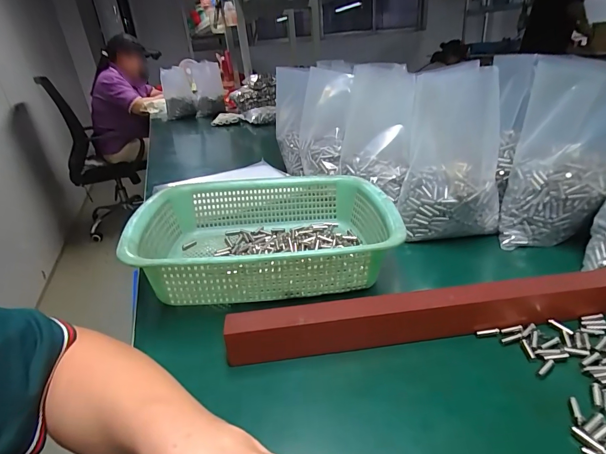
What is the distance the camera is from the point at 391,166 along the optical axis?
0.56m

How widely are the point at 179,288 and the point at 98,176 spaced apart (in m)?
2.08

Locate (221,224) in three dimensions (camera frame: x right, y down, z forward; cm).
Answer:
(-11.9, -0.4, 53.5)

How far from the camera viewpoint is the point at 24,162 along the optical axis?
6.812 ft

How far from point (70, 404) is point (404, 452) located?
21.9cm

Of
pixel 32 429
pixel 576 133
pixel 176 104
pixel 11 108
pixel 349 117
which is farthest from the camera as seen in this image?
pixel 11 108

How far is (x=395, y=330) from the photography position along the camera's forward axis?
323mm

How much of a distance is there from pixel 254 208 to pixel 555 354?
39.6 cm

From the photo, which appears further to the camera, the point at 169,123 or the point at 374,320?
the point at 169,123

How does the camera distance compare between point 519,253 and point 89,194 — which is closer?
point 519,253

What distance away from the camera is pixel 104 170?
2132 millimetres

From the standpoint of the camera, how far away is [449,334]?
1.093 feet

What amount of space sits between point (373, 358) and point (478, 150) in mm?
343

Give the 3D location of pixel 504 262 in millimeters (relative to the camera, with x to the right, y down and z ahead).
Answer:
(270, 47, 479)

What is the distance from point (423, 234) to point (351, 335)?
228 millimetres

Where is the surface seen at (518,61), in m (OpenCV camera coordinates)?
(0.297, -0.228, 0.490)

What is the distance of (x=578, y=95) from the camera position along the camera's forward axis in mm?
400

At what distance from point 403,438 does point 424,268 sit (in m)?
0.31

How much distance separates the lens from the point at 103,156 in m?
2.09

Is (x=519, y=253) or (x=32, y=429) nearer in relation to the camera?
(x=32, y=429)

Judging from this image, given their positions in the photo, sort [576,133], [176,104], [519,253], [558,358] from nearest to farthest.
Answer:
1. [558,358]
2. [576,133]
3. [519,253]
4. [176,104]

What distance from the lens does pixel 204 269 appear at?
13.74 inches

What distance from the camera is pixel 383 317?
31.5 cm
